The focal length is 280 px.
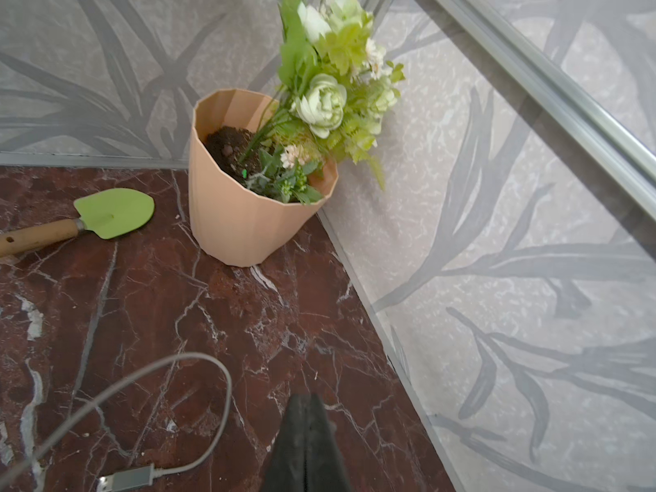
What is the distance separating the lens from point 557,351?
0.38 metres

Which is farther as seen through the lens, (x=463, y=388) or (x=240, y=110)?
(x=463, y=388)

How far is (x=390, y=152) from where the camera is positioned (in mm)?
515

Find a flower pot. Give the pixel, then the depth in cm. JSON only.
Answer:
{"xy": [250, 213], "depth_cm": 31.6}

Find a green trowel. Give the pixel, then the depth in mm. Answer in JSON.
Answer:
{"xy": [105, 217], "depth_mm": 364}

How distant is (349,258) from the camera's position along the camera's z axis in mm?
599

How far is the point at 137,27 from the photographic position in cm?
35.8

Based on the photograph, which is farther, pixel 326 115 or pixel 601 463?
pixel 601 463

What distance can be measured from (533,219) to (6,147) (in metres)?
0.76

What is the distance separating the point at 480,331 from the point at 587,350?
114 millimetres

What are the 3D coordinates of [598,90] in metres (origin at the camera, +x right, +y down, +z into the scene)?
(0.285, -0.155, 0.327)

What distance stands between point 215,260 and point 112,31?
0.32 meters

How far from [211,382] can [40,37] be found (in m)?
0.46

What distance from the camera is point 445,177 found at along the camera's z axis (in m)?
0.45

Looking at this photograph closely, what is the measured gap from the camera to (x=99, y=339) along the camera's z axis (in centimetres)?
29.9

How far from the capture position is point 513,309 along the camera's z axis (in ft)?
1.34

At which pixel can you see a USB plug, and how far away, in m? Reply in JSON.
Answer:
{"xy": [126, 472], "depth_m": 0.259}

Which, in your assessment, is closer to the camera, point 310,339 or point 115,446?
point 115,446

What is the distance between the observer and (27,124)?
14.76 inches

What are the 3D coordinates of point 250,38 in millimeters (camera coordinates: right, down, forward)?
(-128, -316, 443)
